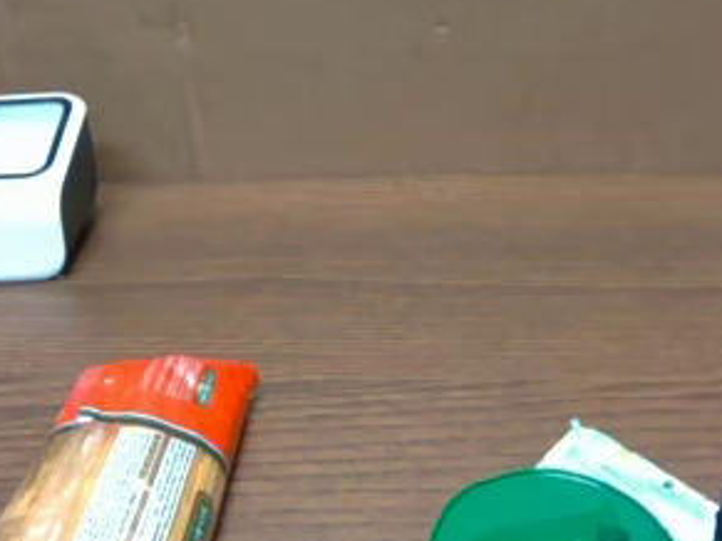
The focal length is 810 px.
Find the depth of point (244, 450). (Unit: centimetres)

About 37.1 cm from the camera.

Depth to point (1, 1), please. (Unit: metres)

It's roughly 0.591 m from the lens.

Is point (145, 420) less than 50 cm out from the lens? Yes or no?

Yes

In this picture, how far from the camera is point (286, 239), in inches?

It's roughly 21.5 in from the lens.

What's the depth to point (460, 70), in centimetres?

Its depth is about 59.4 cm.

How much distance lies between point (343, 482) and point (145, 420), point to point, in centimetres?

My estimate is 8.8 cm.

